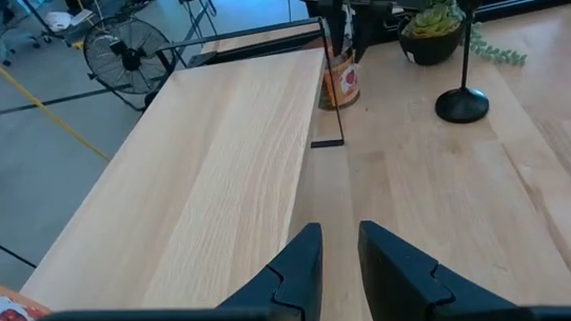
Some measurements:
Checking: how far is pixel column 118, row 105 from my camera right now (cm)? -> 278.7cm
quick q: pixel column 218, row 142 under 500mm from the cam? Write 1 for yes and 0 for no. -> 1
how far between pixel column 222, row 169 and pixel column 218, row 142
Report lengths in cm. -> 3.8cm
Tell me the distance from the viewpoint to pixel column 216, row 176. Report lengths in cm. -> 28.2cm
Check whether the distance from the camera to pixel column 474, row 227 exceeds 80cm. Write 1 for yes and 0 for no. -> 0
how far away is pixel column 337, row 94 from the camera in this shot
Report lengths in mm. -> 518mm
